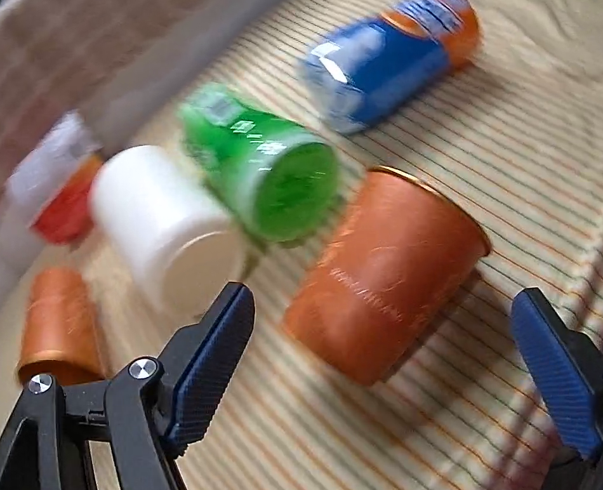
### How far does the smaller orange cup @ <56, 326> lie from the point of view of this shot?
Its depth is about 21.6 cm.

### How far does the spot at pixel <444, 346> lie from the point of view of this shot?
Its depth is about 18.5 cm.

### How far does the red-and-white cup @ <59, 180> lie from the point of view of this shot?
Its depth is about 27.4 cm.

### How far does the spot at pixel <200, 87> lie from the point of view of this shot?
Its depth is about 36.4 cm.

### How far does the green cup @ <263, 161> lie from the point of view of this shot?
Its depth is about 19.7 cm.

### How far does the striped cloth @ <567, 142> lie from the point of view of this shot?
Its depth is about 20.3 cm.

